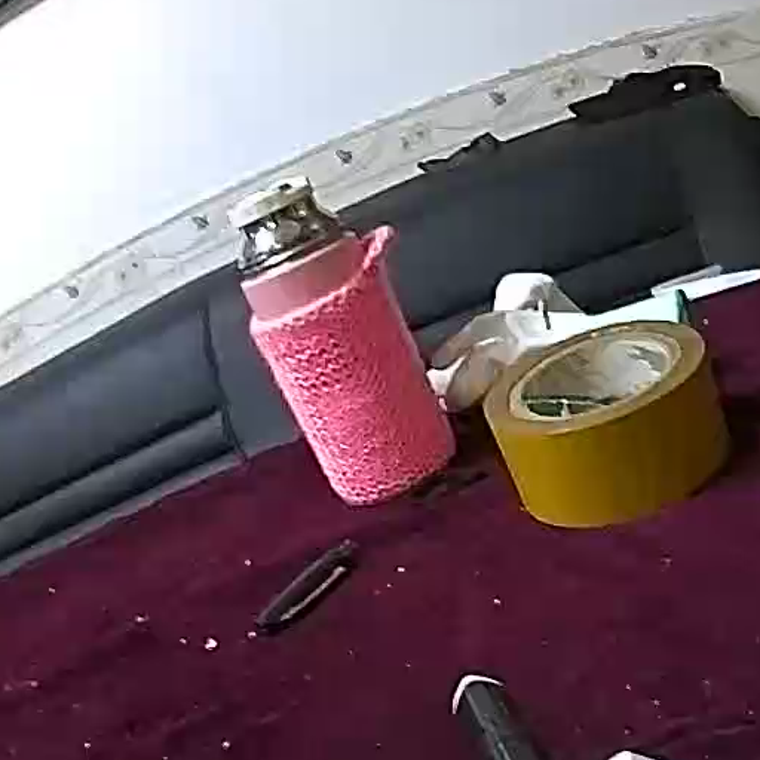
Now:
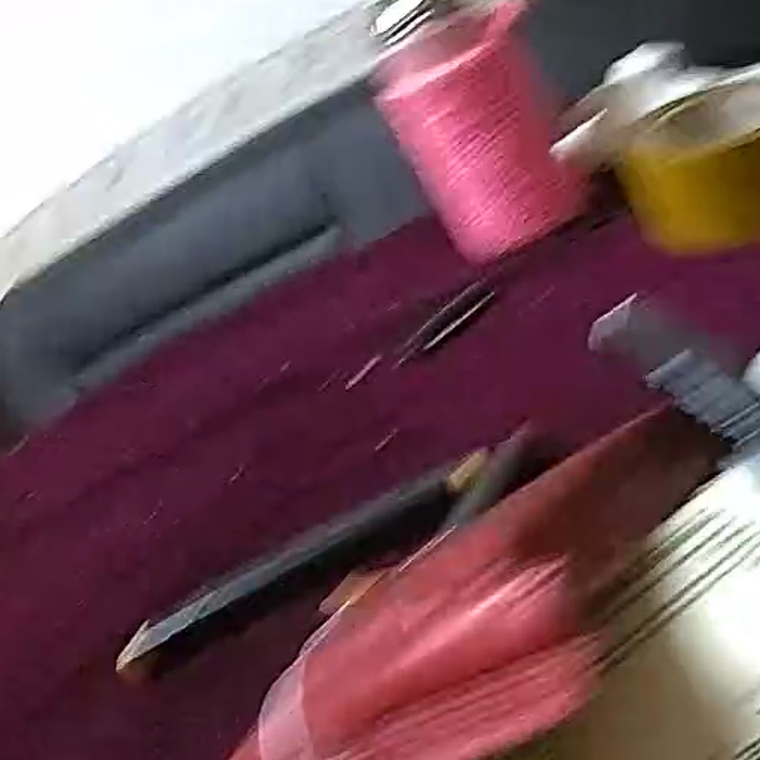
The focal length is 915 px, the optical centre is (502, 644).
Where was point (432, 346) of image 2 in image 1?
[285, 623]
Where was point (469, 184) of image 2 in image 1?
[325, 438]
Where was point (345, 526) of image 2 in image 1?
out of view
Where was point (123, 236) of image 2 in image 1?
[19, 400]
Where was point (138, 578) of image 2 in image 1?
out of view
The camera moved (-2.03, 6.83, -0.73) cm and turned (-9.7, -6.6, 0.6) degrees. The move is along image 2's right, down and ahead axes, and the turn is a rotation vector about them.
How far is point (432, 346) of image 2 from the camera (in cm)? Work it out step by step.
In image 1: (285, 623)
Lens distortion: too large to triangulate
Depth by eye ≈ 45.5 cm
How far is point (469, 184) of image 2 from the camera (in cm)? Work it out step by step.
In image 1: (325, 438)
Lens distortion: too large to triangulate
Depth by eye ≈ 49.0 cm
